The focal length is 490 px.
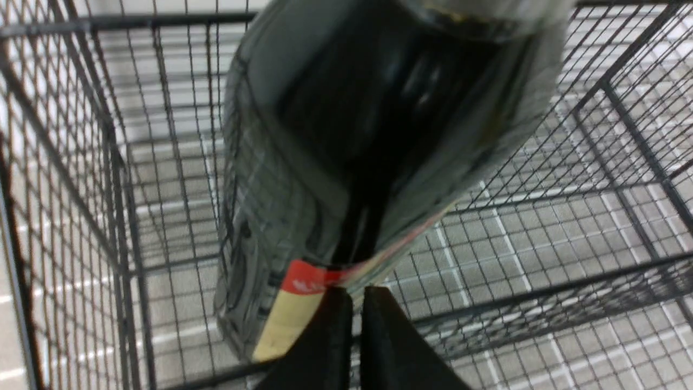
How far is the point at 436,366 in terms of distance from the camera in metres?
0.080

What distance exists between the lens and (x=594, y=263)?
0.373m

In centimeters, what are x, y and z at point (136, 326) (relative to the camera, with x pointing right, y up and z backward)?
(-11.8, -7.0, -27.3)

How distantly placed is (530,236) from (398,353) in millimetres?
311

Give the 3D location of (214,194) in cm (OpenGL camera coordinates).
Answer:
(-8.8, 0.5, -32.2)

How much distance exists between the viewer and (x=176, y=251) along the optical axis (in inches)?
11.67

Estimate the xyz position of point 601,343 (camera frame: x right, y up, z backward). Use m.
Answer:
(0.176, -0.099, -0.341)

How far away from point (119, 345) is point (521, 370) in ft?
0.792

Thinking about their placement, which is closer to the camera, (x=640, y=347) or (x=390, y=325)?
(x=390, y=325)

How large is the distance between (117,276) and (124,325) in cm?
2.9

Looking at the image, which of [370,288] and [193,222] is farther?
[193,222]

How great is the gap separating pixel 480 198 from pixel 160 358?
0.245 m

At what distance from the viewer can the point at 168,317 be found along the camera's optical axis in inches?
10.93

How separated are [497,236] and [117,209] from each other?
0.257 m

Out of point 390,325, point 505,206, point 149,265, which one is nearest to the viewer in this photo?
point 390,325

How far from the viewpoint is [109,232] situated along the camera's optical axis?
0.293 meters

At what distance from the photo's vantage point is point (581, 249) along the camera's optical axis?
0.376 m

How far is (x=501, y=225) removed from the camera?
0.366m

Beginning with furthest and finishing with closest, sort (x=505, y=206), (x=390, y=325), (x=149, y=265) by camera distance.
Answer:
(x=505, y=206) > (x=149, y=265) > (x=390, y=325)

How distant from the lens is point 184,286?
0.288m

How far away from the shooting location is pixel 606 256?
0.380 m

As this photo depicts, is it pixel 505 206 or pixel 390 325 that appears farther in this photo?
pixel 505 206

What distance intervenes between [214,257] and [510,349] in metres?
0.200
